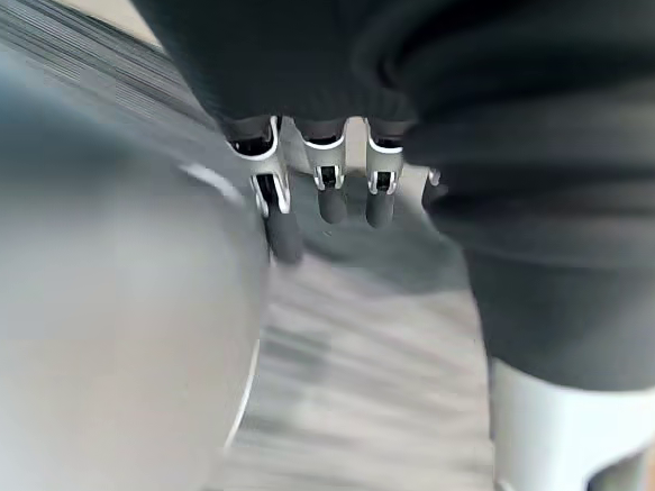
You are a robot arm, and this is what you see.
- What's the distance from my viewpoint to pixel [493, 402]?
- 3.8in
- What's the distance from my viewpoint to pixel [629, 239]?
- 2.5in
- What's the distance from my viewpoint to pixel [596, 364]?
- 2.6in
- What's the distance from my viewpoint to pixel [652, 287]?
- 2.6in
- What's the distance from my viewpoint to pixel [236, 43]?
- 3.0in
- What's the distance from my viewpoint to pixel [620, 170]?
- 2.5in
